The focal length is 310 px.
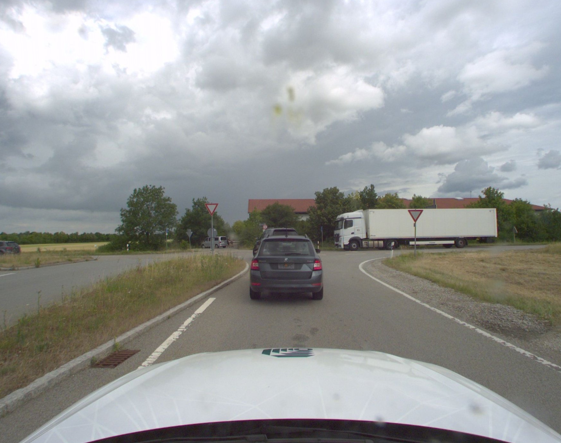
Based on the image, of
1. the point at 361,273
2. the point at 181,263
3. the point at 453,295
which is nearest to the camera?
the point at 453,295

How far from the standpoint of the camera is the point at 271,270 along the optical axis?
630cm

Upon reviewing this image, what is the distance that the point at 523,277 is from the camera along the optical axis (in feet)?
33.3

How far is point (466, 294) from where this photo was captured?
755 centimetres

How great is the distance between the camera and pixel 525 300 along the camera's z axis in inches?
263

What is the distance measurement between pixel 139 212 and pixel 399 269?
36.3 metres

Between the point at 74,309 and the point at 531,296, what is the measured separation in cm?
972

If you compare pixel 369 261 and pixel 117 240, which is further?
pixel 117 240

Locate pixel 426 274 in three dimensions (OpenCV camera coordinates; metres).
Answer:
(4.93, 1.77, 10.40)

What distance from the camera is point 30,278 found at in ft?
38.0

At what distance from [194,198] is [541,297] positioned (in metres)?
54.3

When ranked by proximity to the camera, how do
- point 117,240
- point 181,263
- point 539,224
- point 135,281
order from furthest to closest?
point 539,224 → point 117,240 → point 181,263 → point 135,281

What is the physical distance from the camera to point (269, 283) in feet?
20.6

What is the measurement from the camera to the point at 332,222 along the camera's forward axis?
40229mm

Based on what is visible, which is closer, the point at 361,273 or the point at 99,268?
the point at 361,273

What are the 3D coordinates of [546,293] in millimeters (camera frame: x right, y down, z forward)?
(6775, 1810, 7805)

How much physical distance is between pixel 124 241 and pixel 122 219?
3.17 m

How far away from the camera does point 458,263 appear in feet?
48.2

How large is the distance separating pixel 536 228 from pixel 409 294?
158 ft

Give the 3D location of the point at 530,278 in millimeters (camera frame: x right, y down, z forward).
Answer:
(8055, 1828, 9889)

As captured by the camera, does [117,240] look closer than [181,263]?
No

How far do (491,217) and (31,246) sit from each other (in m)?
36.9

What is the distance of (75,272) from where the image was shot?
524 inches
